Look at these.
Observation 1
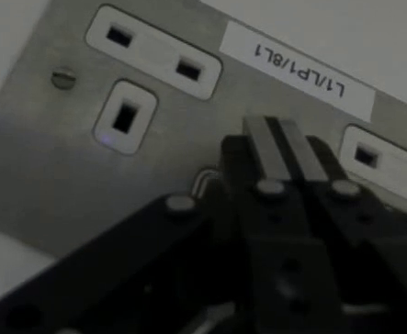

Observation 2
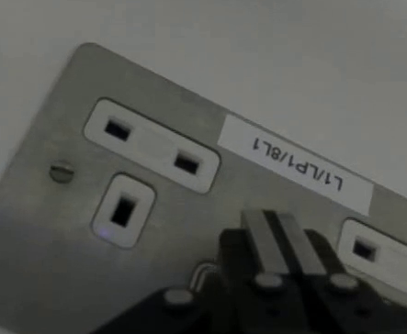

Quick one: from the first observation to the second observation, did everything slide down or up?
down
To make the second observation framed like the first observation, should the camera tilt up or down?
down
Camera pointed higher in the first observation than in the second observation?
no
